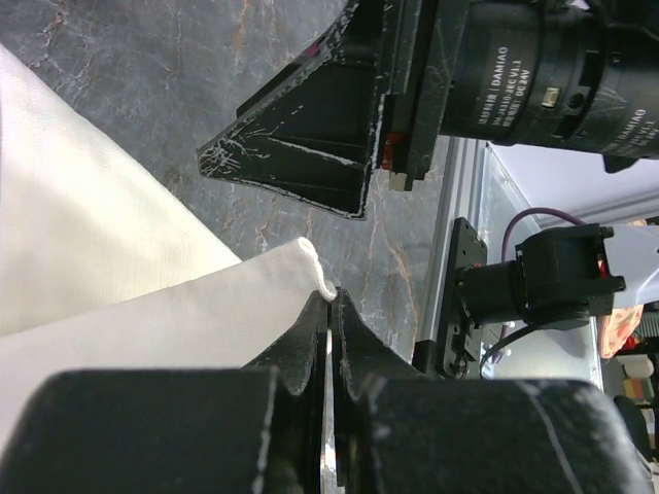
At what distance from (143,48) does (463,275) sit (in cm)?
35.3

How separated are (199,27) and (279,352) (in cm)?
27.3

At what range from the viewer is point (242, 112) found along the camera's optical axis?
0.596 feet

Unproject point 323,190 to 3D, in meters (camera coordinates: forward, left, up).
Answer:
(0.173, 0.005, 0.025)

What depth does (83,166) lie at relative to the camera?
188 mm

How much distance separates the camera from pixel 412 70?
0.143 m

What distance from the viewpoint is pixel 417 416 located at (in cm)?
3.2

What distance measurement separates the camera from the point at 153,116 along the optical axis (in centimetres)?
23.8

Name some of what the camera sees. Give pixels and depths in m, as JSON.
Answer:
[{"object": "cloth", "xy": [123, 309], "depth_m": 0.184}]

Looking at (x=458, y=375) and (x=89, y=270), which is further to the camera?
(x=458, y=375)

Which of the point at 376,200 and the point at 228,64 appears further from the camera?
the point at 376,200

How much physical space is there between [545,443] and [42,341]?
0.644 ft

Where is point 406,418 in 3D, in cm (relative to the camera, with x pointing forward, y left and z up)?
(3.1, -0.6, -1.3)

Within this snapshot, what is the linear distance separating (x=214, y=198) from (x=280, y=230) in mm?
53

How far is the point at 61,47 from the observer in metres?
0.209

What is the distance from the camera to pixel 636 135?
0.159 meters

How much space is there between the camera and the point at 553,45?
14.8cm

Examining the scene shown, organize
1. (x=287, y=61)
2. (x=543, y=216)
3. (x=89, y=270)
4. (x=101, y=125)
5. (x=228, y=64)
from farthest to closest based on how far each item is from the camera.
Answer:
(x=543, y=216), (x=287, y=61), (x=228, y=64), (x=101, y=125), (x=89, y=270)
